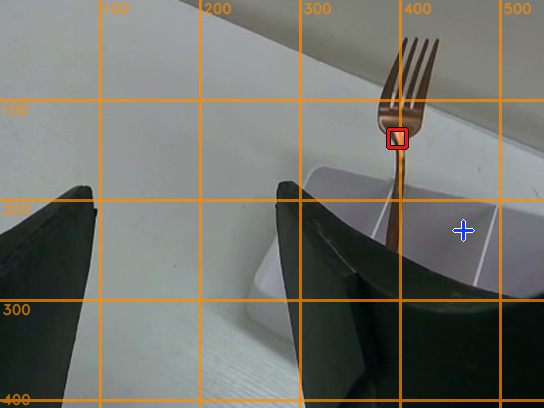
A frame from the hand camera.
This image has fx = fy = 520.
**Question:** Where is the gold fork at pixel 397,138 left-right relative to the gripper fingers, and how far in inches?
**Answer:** 4.6 inches to the right

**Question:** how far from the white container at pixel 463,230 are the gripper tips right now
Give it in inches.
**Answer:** 8.6 inches

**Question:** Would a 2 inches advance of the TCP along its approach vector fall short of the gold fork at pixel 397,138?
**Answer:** yes

